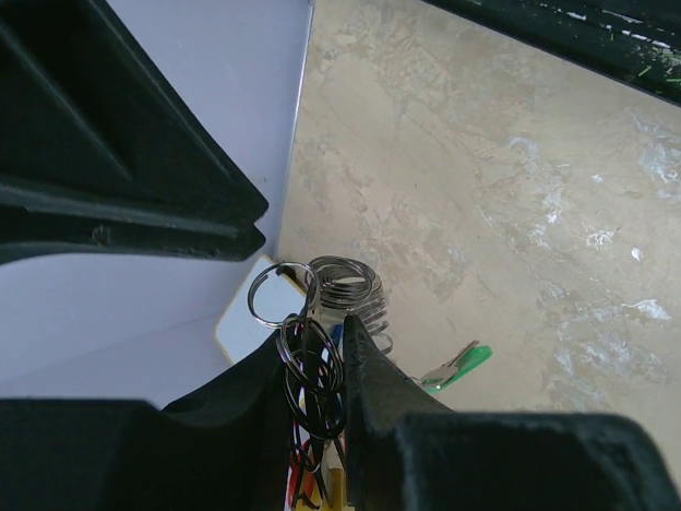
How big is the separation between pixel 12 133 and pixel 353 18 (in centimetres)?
53.6

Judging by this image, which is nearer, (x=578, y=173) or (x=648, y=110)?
(x=648, y=110)

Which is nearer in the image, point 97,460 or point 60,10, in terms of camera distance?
point 97,460

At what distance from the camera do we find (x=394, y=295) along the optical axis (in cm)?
61.2

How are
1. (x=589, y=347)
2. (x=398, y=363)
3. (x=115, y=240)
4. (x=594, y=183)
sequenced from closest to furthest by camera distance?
(x=115, y=240) → (x=594, y=183) → (x=589, y=347) → (x=398, y=363)

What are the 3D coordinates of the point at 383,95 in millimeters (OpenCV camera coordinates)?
(55, -204, 540)

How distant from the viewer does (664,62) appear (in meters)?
0.308

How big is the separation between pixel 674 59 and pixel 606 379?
0.274 m

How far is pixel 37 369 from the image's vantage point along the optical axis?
0.806 metres

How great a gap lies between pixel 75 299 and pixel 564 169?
0.794 m

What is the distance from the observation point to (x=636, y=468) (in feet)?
0.100

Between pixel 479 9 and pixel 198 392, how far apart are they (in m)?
0.460

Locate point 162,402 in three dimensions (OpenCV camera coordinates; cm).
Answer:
(-33.7, 27.7, 80.2)

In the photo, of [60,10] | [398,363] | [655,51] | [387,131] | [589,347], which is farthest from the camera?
[398,363]

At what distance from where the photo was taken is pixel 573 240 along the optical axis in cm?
38.6

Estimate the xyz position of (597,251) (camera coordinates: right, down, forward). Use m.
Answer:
(0.229, -0.003, 0.371)

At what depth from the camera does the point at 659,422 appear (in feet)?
1.183

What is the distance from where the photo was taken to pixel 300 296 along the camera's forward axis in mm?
788

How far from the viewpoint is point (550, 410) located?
1.524 ft

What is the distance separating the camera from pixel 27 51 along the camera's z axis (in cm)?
10.8

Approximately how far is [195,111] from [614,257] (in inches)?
23.93

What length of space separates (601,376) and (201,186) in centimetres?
41.8
